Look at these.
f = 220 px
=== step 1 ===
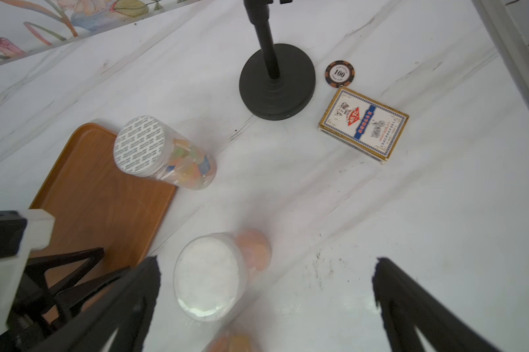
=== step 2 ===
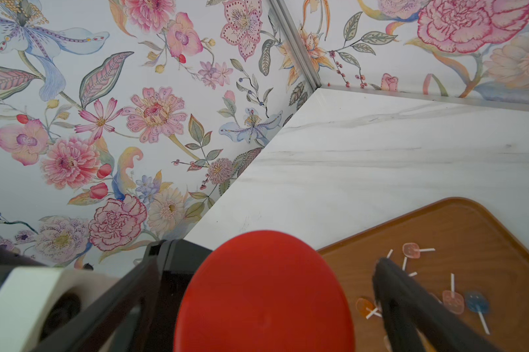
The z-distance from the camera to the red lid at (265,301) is 8 centimeters.
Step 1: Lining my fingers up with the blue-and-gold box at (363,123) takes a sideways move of 12 centimeters to the right.
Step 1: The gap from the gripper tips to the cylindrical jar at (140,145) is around 17 centimeters.
